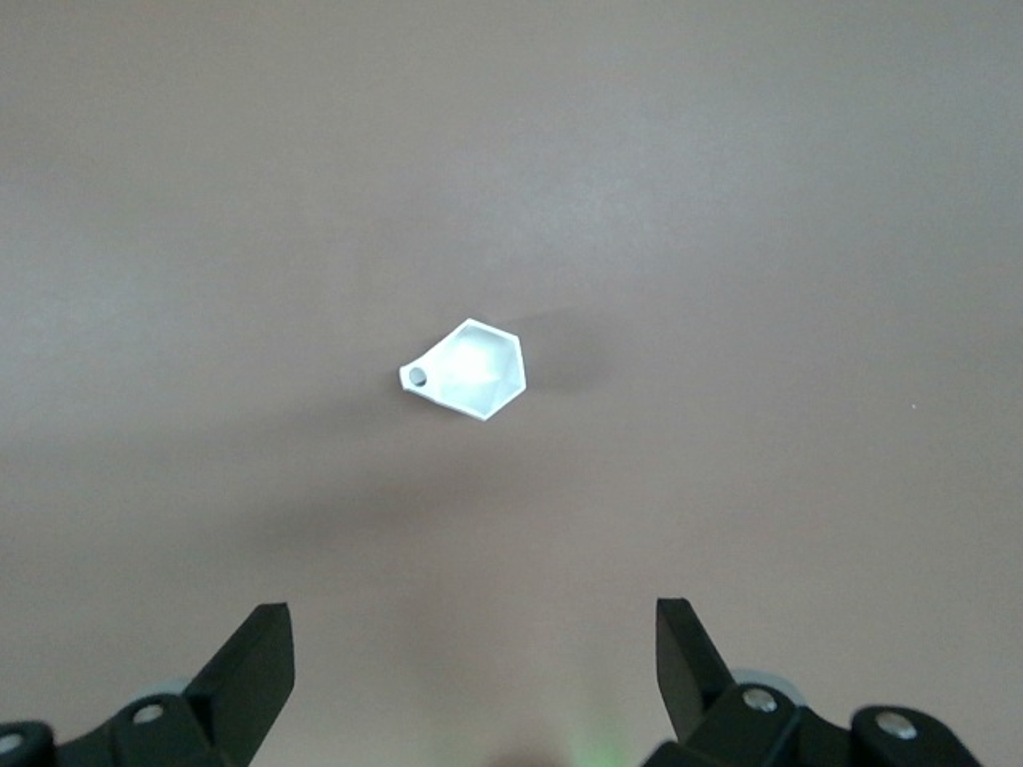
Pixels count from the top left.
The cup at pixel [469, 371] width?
about 0.108 m
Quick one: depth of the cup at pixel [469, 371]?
about 0.630 m
